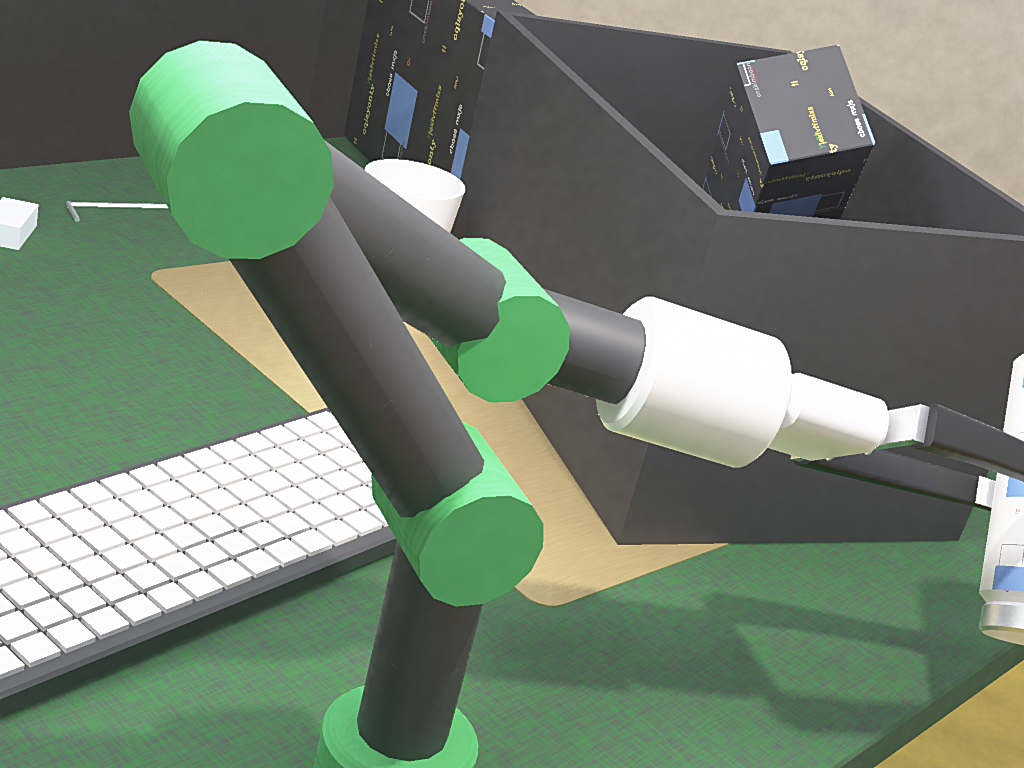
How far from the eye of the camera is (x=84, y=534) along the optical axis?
2.539 feet

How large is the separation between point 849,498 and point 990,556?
0.631 ft

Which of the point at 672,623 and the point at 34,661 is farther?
the point at 672,623

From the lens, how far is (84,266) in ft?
3.575

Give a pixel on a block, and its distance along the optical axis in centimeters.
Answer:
[16,222], 108.8 centimeters

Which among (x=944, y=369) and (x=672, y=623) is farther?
(x=944, y=369)

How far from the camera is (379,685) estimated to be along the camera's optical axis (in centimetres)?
64.3

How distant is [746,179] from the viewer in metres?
0.968

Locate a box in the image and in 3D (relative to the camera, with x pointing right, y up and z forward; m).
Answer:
(790,137), at (0.171, 0.152, 0.918)

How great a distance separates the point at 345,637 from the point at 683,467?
24.0cm

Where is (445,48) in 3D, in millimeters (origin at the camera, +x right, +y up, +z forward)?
(-57, 287, 1276)

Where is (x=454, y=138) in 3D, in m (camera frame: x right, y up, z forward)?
(-0.049, 0.209, 1.268)

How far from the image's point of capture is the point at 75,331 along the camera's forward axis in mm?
1001

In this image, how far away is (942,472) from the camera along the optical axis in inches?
31.55

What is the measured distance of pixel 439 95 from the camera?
1.289 m

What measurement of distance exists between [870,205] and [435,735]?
0.610 meters

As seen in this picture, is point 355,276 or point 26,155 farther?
point 26,155

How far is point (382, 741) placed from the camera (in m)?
0.651

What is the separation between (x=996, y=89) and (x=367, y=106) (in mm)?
2835
